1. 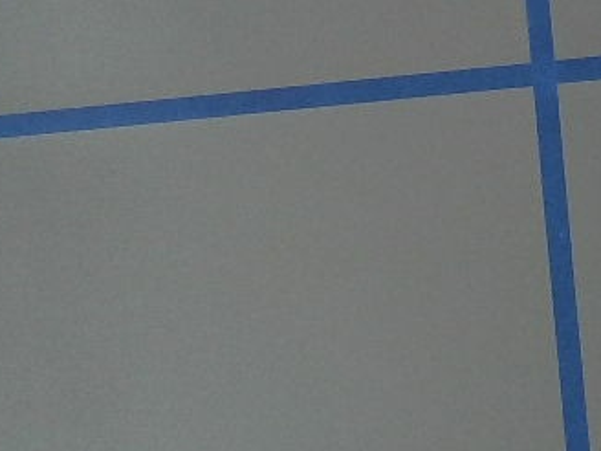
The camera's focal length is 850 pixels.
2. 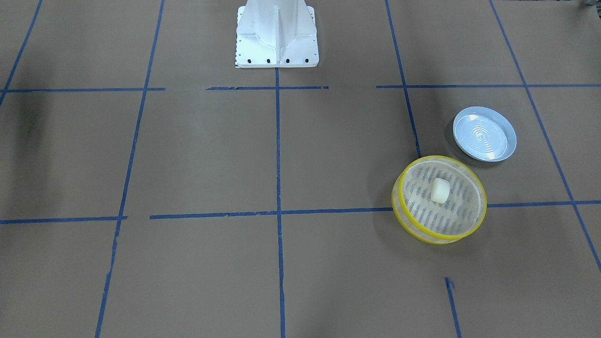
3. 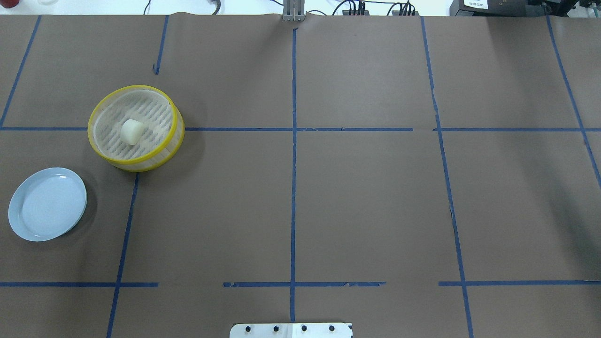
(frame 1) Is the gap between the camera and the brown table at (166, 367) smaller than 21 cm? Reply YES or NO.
NO

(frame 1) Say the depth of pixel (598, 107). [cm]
approx. 35.2 cm

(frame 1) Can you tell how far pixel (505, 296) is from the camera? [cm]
approx. 36.1 cm

